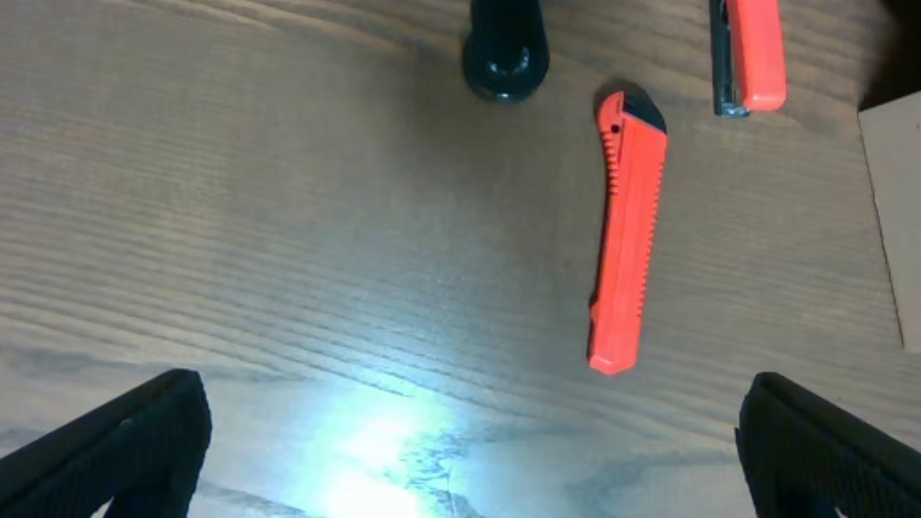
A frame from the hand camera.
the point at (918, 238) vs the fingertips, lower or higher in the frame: higher
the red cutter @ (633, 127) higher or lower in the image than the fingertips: higher
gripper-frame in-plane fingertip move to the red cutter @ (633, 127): right: 8.7 cm and down: 2.9 cm
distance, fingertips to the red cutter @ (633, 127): 23.9 cm
